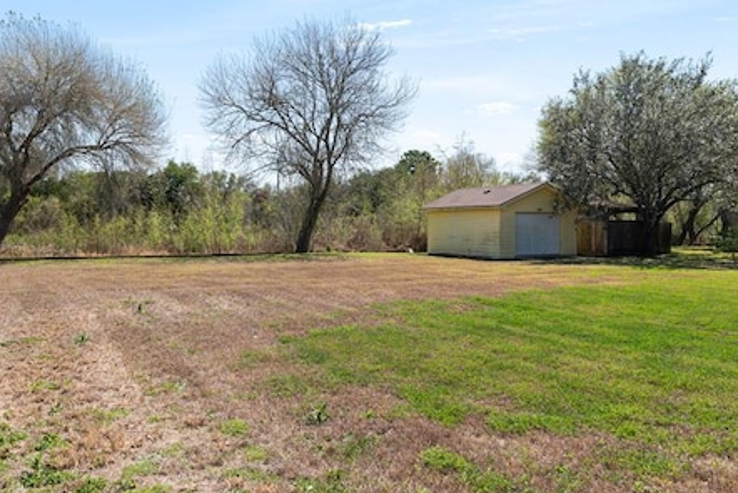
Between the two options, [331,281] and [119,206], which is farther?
[119,206]

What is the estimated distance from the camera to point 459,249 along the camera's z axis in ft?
85.2

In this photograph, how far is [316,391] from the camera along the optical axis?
17.1 ft

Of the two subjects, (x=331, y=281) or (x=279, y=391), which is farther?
(x=331, y=281)

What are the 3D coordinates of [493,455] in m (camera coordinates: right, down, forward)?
(0.74, 1.25, 3.85)

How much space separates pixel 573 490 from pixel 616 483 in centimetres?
27

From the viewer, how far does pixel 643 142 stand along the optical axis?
76.5 feet

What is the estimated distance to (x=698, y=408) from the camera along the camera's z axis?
4.70 metres

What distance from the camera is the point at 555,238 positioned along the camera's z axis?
1013 inches

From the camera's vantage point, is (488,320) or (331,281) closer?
(488,320)

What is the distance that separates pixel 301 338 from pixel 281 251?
68.4ft

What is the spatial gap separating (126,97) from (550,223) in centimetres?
1727

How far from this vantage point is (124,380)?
5598 millimetres

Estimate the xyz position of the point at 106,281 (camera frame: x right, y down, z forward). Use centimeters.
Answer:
(-613, 81, 1436)

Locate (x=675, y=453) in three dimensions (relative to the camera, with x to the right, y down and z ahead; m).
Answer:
(1.82, 1.23, 3.87)

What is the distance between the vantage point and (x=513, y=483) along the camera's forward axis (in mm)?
3466

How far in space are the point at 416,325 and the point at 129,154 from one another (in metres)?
18.7

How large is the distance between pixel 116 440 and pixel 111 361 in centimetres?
240

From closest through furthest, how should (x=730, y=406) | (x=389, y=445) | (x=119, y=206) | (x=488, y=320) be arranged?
(x=389, y=445) → (x=730, y=406) → (x=488, y=320) → (x=119, y=206)

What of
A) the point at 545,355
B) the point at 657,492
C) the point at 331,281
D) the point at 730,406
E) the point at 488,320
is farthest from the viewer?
the point at 331,281

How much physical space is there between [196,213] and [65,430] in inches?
907

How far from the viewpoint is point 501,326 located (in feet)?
26.4

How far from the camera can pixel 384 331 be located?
7.74m
